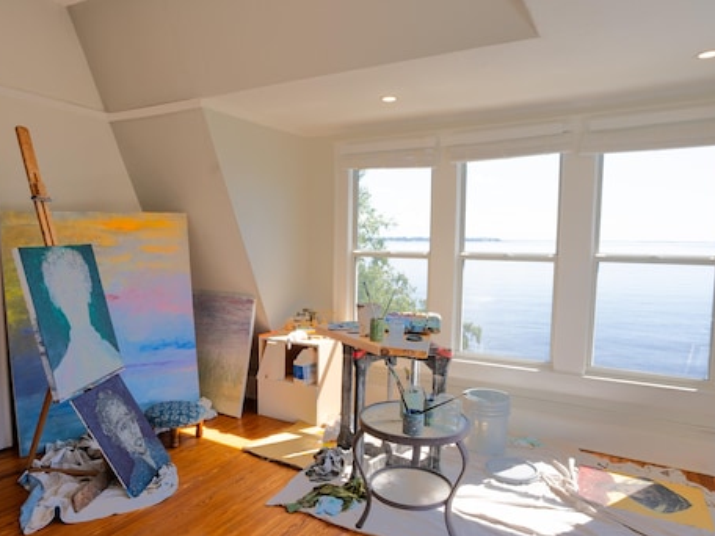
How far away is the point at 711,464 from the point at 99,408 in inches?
145

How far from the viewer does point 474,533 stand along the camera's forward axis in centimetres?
237

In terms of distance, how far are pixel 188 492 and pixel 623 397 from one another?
2.86 m

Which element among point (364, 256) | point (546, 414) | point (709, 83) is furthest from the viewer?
point (364, 256)

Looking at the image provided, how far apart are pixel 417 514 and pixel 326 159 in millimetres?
2928

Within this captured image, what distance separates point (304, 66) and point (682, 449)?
10.9ft

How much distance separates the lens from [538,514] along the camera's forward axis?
2.54m

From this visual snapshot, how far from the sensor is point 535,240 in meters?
3.66

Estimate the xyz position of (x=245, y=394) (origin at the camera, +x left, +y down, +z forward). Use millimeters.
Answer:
(1004, 1126, 4182)

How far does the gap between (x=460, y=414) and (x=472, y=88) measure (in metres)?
1.94

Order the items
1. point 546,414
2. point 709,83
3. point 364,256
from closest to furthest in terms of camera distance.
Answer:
point 709,83, point 546,414, point 364,256

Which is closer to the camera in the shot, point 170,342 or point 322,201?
point 170,342

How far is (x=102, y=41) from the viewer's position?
121 inches

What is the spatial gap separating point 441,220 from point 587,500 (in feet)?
6.98

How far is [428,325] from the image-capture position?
2827mm

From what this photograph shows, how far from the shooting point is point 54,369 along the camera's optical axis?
92.3 inches

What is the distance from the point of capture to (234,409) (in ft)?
12.7

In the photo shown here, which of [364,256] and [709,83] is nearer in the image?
[709,83]

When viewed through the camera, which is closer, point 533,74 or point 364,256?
point 533,74

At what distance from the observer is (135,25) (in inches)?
113

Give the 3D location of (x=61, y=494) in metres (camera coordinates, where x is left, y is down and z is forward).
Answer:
(1.59, 1.22, 2.44)

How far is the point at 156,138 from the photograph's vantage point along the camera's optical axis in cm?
351

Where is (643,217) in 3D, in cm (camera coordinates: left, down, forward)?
(-190, -33, 335)
